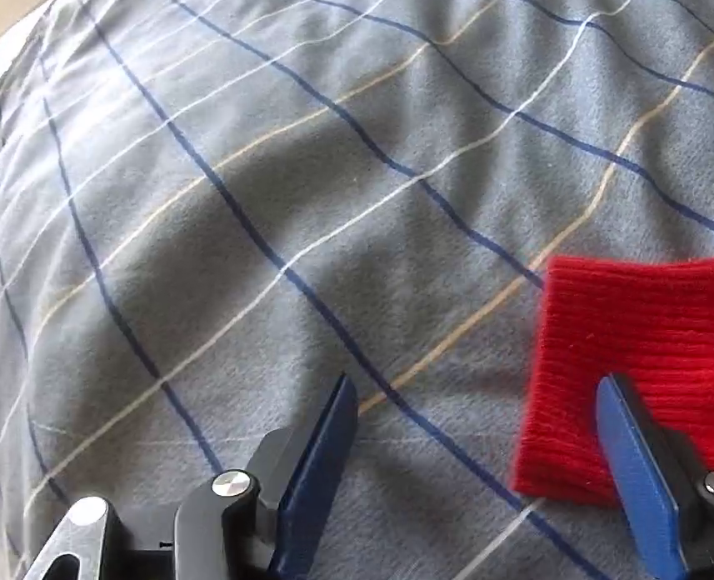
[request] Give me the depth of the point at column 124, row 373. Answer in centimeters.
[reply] 14.6
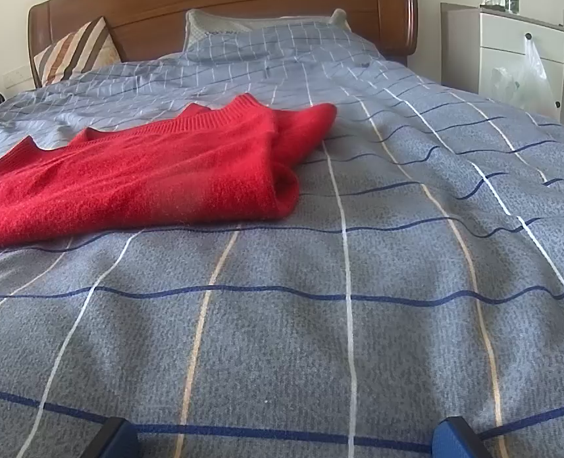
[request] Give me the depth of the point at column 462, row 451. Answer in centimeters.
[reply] 7.3
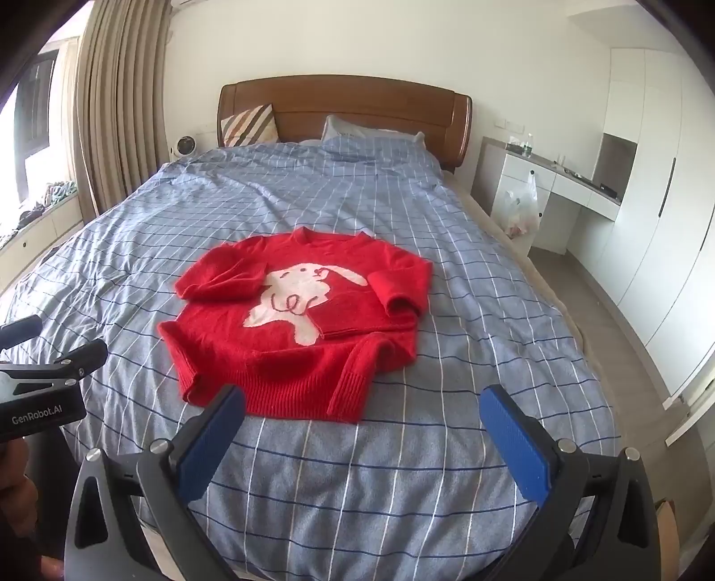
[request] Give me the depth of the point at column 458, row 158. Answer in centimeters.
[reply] 162.2
